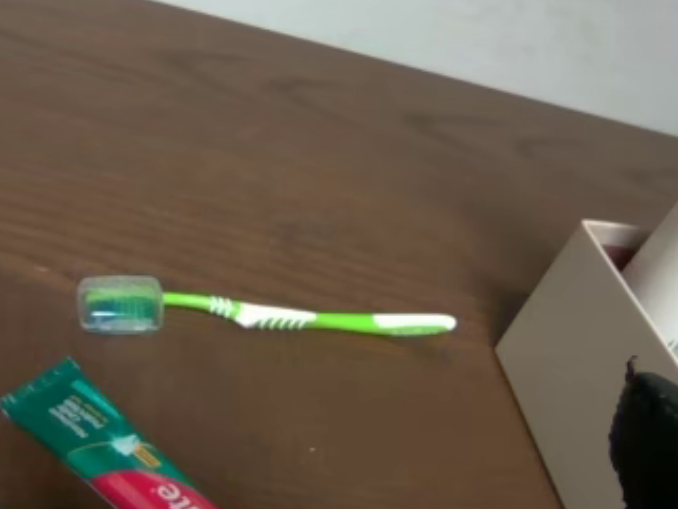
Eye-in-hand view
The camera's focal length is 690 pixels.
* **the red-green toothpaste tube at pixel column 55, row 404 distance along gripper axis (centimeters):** 12.2
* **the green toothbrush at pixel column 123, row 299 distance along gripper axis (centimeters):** 17.9
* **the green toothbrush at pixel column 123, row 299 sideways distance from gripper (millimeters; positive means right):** -68
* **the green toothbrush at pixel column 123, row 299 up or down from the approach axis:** down
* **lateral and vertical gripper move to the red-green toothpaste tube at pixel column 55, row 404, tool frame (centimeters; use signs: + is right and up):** [-8.3, -12.0]
